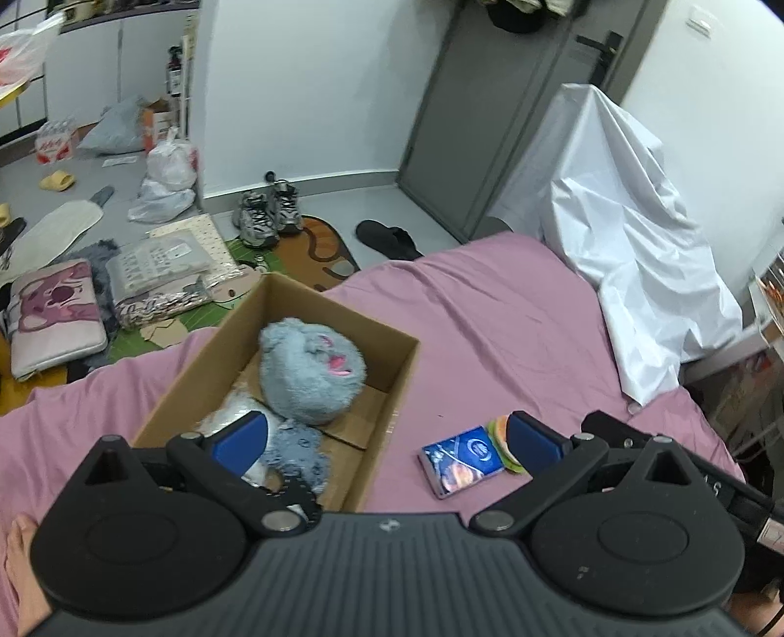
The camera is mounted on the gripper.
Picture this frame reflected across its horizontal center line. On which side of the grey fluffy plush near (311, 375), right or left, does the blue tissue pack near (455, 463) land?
right

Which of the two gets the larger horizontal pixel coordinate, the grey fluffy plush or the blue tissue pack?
the blue tissue pack

